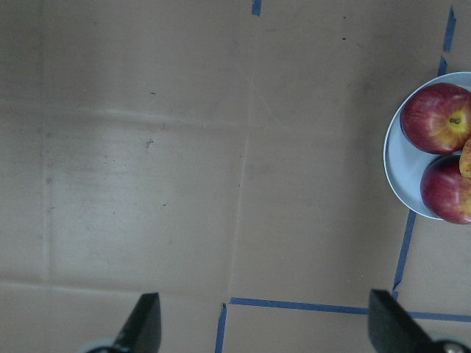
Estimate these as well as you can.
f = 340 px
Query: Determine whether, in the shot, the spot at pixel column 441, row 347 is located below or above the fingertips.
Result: below
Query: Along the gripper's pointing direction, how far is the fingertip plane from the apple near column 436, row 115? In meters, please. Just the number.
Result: 0.205
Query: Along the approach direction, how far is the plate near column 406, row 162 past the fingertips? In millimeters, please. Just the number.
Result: 278
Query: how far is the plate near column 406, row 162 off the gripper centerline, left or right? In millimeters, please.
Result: right 203
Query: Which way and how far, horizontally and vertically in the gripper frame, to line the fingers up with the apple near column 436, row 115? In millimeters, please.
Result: right 196 / up 104
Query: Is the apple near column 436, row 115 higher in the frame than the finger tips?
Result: yes
